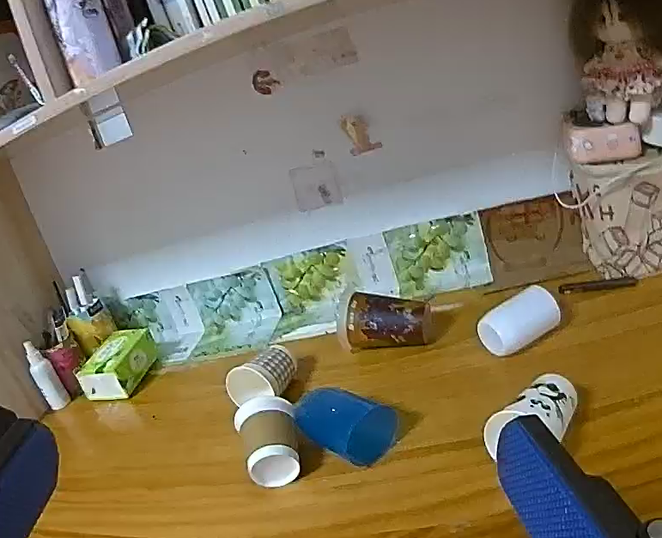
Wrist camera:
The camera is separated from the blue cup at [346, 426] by 52.3 cm.
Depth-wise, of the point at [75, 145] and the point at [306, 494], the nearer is the point at [306, 494].
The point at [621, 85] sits 60.8 cm from the camera.
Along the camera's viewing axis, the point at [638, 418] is 45.8 cm out.
